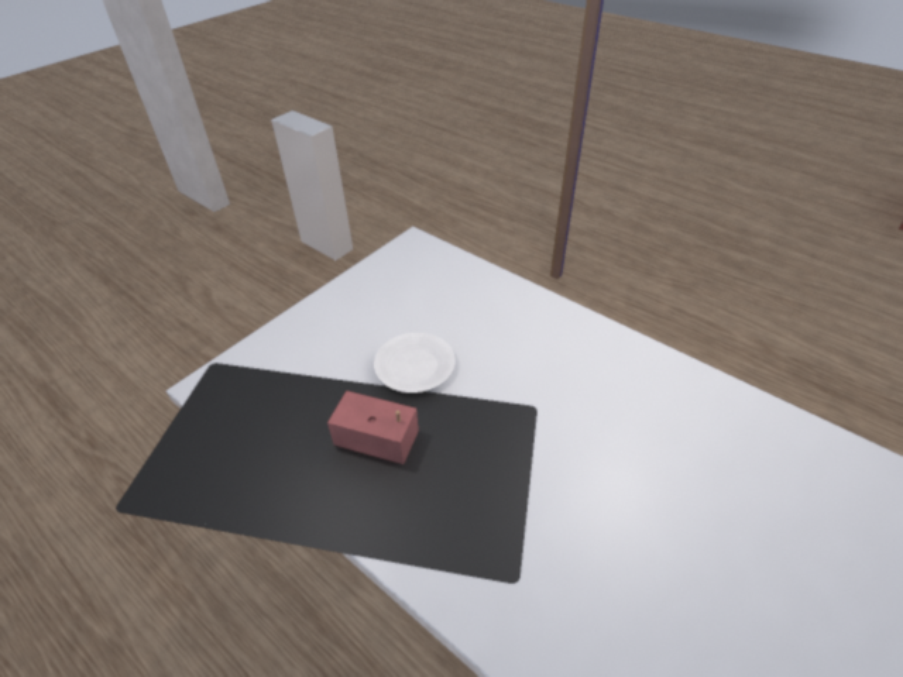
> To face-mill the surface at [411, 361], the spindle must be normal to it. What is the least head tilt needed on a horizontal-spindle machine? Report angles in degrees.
90 degrees
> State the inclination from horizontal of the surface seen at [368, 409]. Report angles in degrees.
1 degree
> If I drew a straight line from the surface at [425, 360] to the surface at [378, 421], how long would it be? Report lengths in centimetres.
19.1 centimetres
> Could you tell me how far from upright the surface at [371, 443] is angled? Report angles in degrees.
0 degrees
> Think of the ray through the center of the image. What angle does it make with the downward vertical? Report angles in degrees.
45 degrees
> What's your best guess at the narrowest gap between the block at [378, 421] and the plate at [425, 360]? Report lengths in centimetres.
5.7 centimetres
